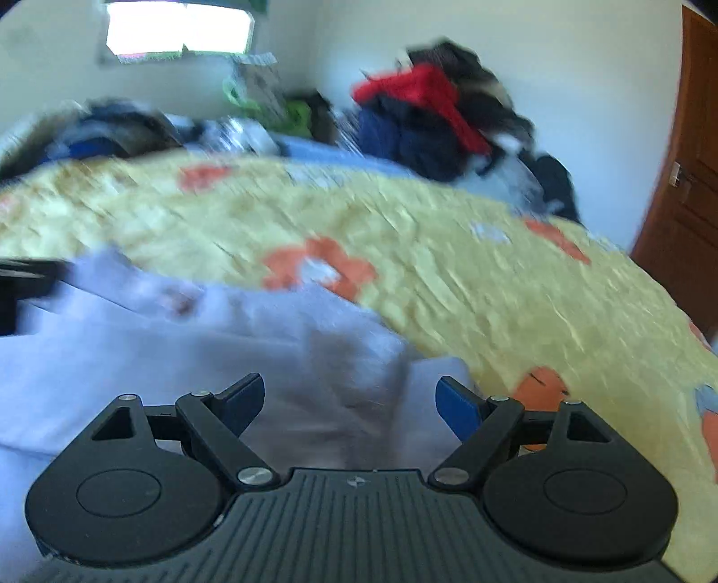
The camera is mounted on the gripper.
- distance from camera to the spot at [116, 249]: 24 cm
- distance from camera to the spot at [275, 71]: 183 cm
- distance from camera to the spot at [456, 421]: 11 cm
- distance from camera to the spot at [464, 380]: 18 cm
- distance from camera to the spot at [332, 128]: 228 cm
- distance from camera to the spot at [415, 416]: 16 cm
